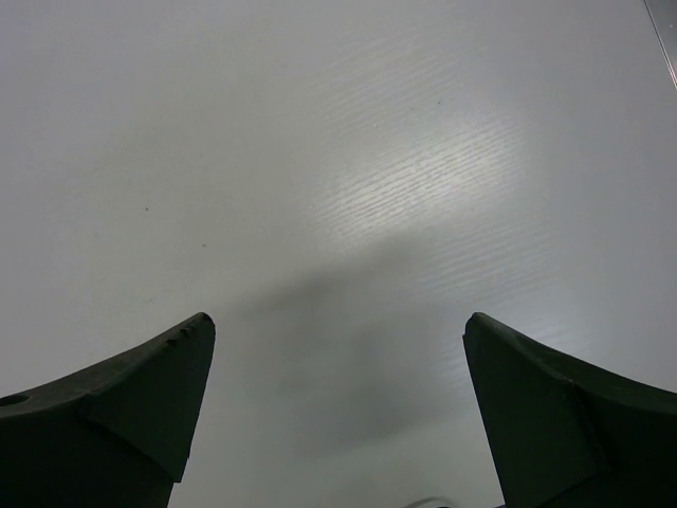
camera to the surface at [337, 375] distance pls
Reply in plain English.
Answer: I'd estimate 0.280 m.
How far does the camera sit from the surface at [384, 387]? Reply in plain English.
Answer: Roughly 0.278 m from the viewpoint.
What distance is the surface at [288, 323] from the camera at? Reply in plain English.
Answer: 0.281 m.
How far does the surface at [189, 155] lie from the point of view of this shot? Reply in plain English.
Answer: Depth: 0.280 m.
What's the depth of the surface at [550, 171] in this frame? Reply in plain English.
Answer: 0.258 m, roughly.
